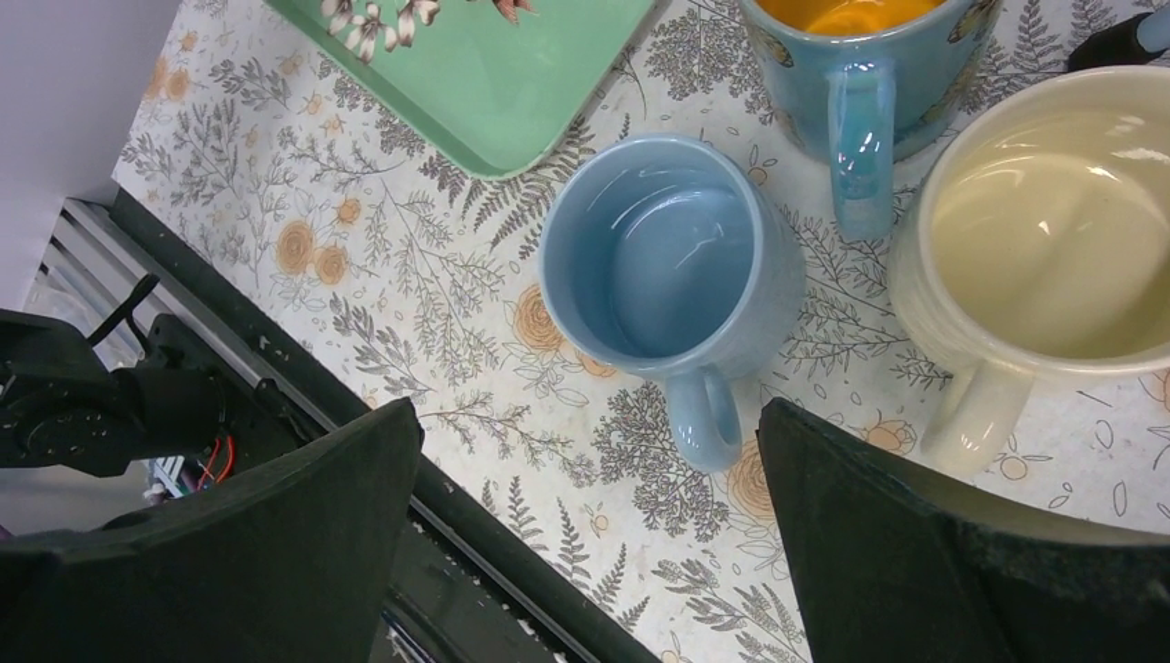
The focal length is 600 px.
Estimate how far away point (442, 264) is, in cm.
37.2
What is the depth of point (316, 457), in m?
0.102
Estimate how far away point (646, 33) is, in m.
0.326
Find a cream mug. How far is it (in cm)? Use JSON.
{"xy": [1029, 261], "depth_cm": 24.2}
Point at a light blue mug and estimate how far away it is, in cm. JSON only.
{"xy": [672, 258], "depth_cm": 30.3}
